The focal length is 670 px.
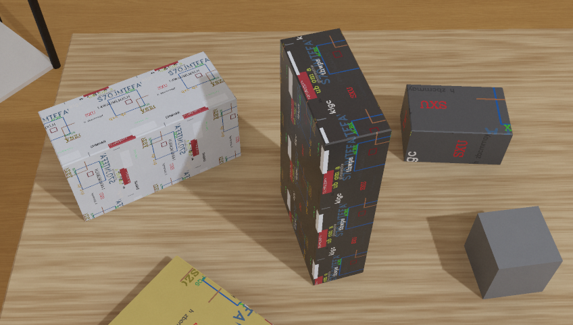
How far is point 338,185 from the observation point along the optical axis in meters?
0.405

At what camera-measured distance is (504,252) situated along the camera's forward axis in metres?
0.468

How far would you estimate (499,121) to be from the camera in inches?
21.62

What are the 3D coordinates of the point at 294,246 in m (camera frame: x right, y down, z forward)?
(0.007, 0.065, 0.524)

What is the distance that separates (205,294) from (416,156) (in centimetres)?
21.6

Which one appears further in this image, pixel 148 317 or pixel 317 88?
pixel 148 317

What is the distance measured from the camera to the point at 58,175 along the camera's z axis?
56.4 centimetres

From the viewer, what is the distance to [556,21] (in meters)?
1.700

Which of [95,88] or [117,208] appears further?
[95,88]

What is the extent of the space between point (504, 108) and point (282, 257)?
8.81 inches

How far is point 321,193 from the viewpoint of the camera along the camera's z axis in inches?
16.01

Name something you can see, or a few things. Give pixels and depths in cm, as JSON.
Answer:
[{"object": "block", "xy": [511, 252], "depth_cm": 46.8}, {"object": "box", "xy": [455, 124], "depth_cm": 54.7}]

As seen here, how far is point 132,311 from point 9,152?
1081 mm

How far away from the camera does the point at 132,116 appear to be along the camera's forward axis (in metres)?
0.507

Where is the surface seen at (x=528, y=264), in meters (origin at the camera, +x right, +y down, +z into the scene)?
(0.168, 0.070, 0.462)

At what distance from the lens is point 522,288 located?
0.491 m

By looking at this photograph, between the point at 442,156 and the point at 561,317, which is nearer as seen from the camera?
the point at 561,317

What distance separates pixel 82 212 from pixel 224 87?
14.9 centimetres
